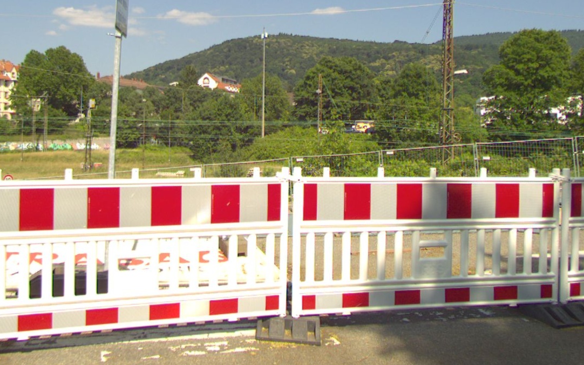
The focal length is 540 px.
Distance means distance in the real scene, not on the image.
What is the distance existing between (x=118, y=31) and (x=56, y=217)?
2220 cm

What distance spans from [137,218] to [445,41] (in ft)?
78.0

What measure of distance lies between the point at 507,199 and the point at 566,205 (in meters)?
1.76

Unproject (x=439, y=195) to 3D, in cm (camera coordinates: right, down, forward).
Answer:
(574, 45, 2253)

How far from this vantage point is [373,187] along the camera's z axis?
25419mm

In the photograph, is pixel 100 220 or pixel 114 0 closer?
pixel 114 0

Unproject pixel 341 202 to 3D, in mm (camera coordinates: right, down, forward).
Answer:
(1924, 747, 22511)

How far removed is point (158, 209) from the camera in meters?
24.2

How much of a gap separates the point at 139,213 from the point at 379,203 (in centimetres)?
1023

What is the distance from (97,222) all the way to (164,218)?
2.83m

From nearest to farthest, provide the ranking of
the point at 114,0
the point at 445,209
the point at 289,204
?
the point at 114,0 < the point at 445,209 < the point at 289,204

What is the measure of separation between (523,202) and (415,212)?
3586mm

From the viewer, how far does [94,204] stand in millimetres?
24737

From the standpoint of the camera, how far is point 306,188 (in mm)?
26014

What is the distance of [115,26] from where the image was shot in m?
3.77

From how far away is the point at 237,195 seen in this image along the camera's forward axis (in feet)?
85.6

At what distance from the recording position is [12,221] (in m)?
23.5

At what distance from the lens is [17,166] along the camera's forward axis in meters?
71.1

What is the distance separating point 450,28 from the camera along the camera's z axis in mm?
35412

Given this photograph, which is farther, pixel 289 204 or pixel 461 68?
pixel 461 68

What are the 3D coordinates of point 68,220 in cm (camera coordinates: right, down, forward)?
(-970, 164, 2248)

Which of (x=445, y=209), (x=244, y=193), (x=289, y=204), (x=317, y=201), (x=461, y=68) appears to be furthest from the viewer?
(x=461, y=68)

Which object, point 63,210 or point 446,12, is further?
point 446,12
